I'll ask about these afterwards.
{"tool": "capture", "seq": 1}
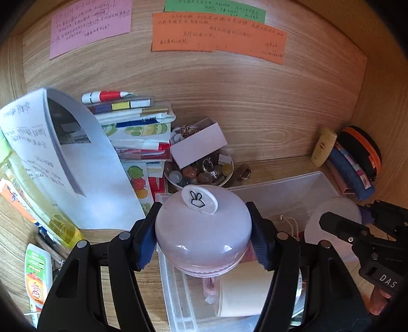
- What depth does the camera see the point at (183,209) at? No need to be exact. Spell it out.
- eight centimetres
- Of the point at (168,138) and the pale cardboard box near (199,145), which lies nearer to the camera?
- the point at (168,138)
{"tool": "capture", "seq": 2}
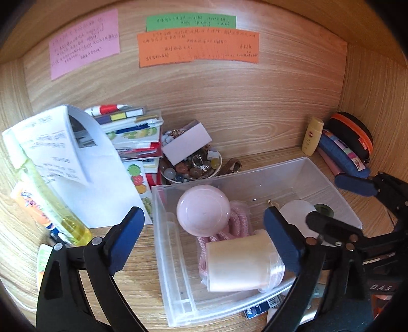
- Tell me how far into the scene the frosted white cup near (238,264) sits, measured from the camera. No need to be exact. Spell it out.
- eleven centimetres
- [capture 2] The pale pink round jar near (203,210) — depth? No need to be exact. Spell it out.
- seventeen centimetres
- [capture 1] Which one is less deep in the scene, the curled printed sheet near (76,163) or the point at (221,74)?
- the curled printed sheet near (76,163)
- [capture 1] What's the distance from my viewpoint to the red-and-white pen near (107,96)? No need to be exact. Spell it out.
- seventeen centimetres
